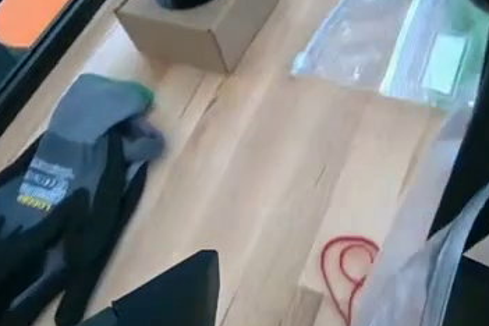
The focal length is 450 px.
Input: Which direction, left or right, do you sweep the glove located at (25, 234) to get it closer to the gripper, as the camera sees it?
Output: right
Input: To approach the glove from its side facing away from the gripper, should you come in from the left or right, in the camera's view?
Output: left
